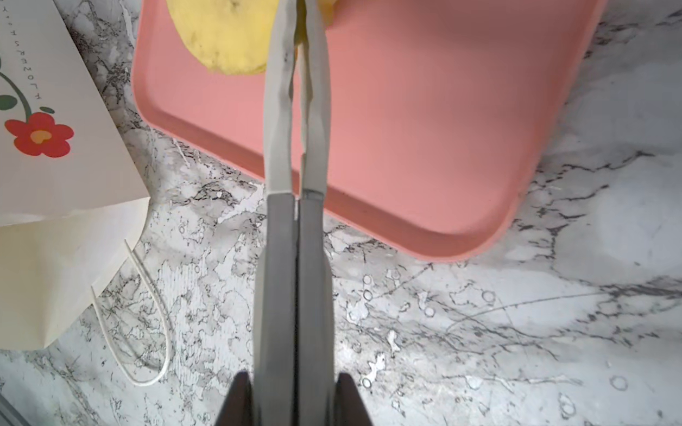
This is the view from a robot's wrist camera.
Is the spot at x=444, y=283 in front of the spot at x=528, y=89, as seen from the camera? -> no
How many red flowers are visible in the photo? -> One
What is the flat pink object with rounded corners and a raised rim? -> A tray
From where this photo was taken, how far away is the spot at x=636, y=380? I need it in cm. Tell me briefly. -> The camera is 16.3 cm from the spot at x=636, y=380.
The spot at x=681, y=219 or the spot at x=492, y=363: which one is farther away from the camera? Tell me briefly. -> The spot at x=492, y=363 lies farther out.
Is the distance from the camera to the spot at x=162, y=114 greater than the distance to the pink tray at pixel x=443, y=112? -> yes
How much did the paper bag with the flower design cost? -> Can't tell from the photo
